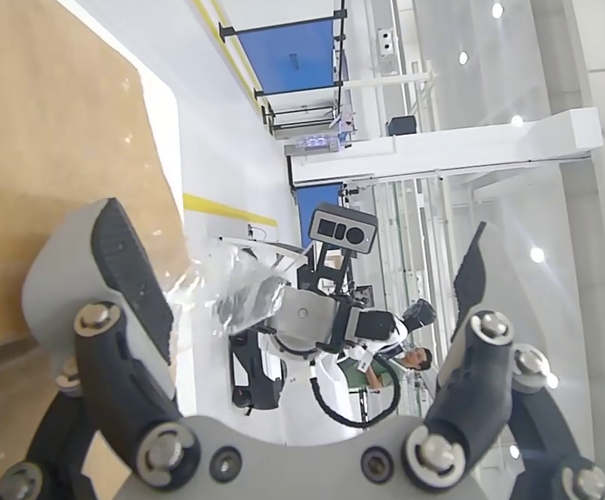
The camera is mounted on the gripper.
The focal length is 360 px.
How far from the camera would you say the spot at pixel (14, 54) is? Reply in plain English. Seen from the camera, the spot at pixel (14, 54) lies at a depth of 10.0 centimeters.
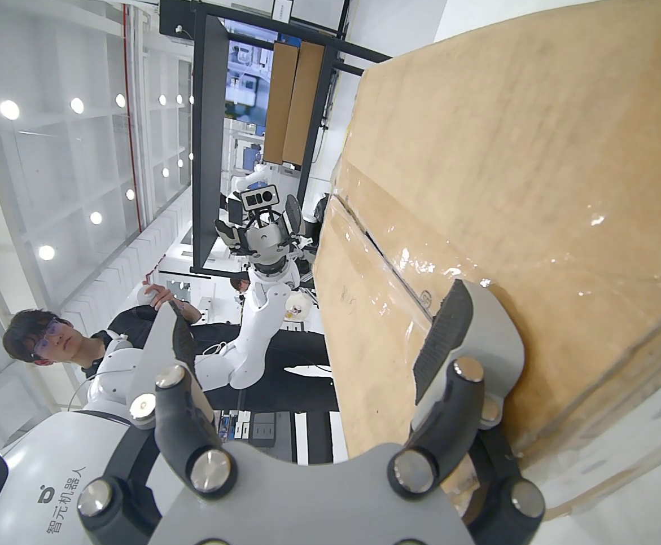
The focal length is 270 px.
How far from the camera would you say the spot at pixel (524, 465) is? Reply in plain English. Seen from the camera, the spot at pixel (524, 465) lies at a depth of 7.6 centimeters.
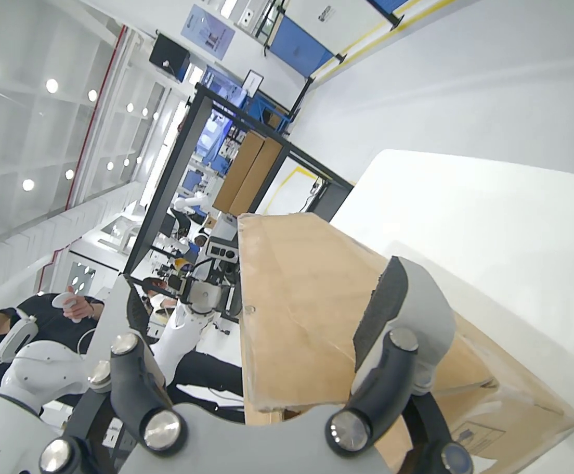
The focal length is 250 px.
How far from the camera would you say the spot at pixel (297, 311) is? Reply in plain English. Seen from the camera, the spot at pixel (297, 311) lies at a depth of 14.7 centimeters.
